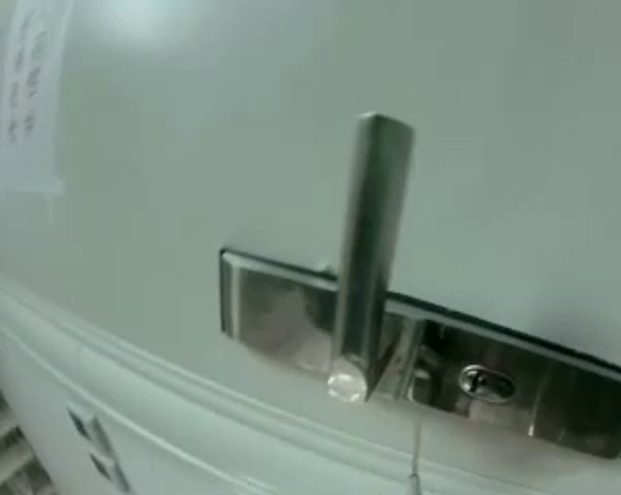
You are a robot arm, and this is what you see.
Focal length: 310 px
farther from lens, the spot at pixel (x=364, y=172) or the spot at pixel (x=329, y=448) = spot at pixel (x=329, y=448)
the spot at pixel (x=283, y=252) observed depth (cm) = 21.5
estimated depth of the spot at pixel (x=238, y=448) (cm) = 26.1
